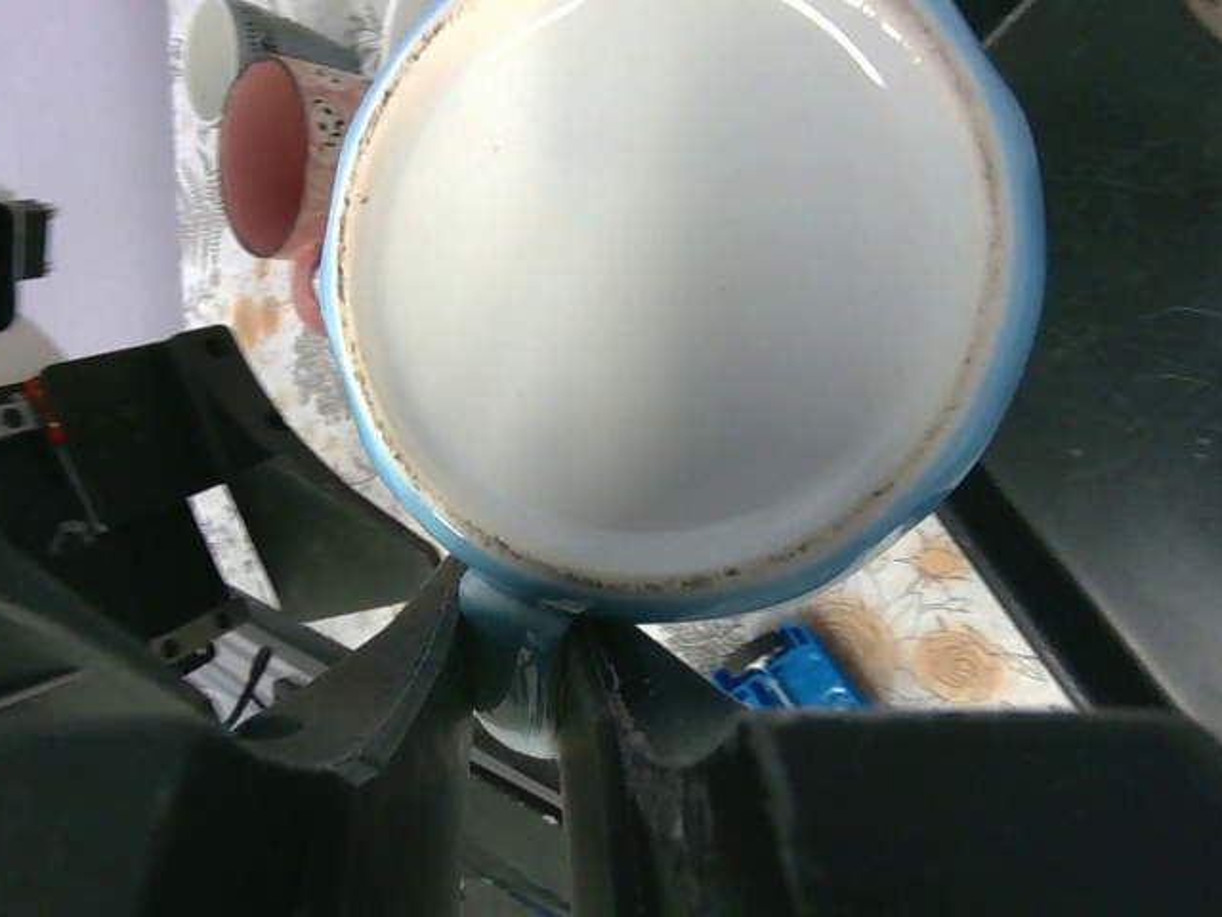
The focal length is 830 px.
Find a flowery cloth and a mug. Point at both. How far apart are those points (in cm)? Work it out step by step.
Flowery cloth: at (919, 631), depth ≈ 30.0 cm
Mug: at (682, 256), depth ≈ 8.0 cm
Difference across the image ≈ 15.3 cm
Depth difference = 30.0 − 8.0 = 22.0 cm
Distance = √(difference across the image² + depth difference²) = √(15.3² + 22.0²) = 26.8 cm
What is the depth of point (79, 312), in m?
0.72
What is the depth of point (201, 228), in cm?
68.6
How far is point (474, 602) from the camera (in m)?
0.11
